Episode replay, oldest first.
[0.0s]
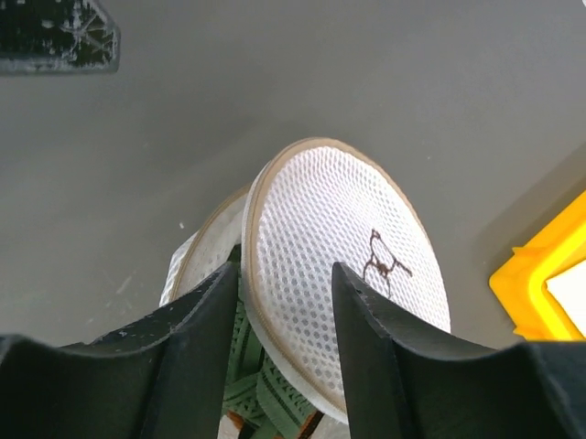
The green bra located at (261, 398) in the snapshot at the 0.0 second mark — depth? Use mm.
That's 154mm.
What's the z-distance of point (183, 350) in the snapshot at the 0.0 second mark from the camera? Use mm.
Approximately 74mm.
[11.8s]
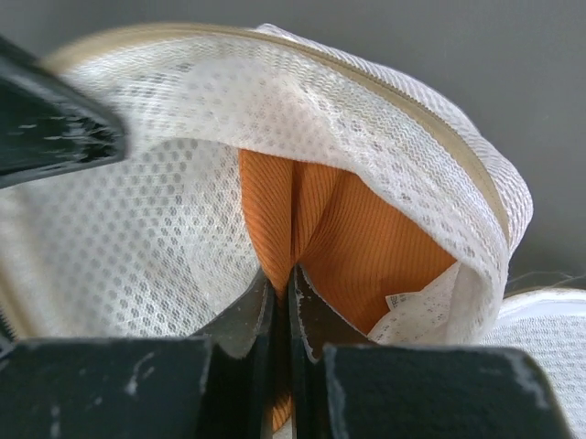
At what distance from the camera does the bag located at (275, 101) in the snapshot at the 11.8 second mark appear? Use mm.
Maybe 107mm.
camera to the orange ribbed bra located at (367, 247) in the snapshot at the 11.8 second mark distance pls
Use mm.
It's about 156mm away.
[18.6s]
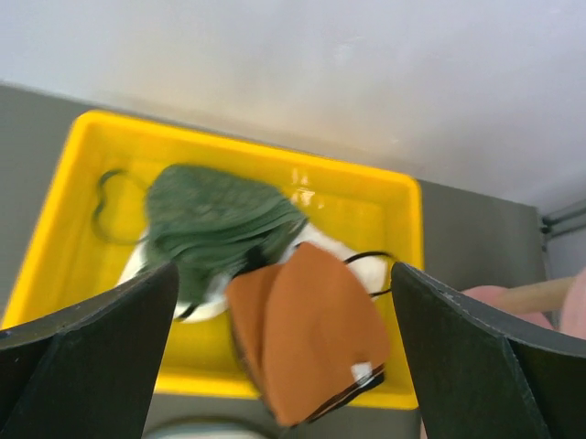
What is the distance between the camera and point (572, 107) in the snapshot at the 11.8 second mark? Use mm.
Point (572, 107) in the snapshot at the 11.8 second mark sits about 189mm away.
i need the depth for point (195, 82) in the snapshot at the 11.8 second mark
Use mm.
It's 104mm away.
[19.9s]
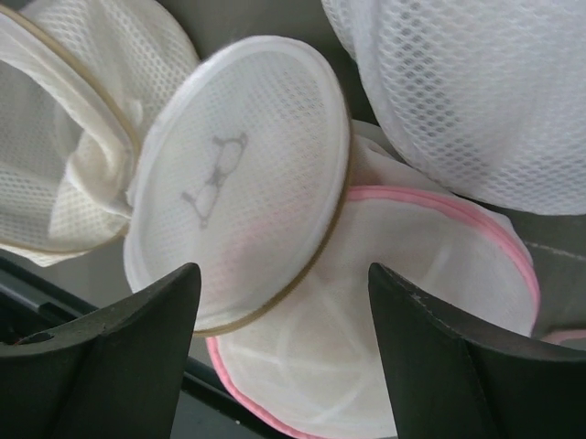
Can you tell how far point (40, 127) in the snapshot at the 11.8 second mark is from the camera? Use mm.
The camera is 93mm from point (40, 127) in the snapshot at the 11.8 second mark.
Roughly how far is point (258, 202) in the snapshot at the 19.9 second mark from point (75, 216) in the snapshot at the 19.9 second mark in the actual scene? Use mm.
Straight line: 146mm.
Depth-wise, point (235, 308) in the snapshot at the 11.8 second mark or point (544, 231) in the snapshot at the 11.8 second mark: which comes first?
Point (235, 308) in the snapshot at the 11.8 second mark is closer to the camera.
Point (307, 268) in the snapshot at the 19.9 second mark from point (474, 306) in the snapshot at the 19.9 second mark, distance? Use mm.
The distance is about 73mm.
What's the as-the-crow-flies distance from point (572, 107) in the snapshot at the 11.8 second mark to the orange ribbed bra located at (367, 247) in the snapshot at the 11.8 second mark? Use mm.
It's about 141mm.
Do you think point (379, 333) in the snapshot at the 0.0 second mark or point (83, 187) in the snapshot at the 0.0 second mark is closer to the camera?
Point (379, 333) in the snapshot at the 0.0 second mark, it seems.
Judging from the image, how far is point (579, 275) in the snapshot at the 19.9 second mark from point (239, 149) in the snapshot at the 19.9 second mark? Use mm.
Looks like 186mm.
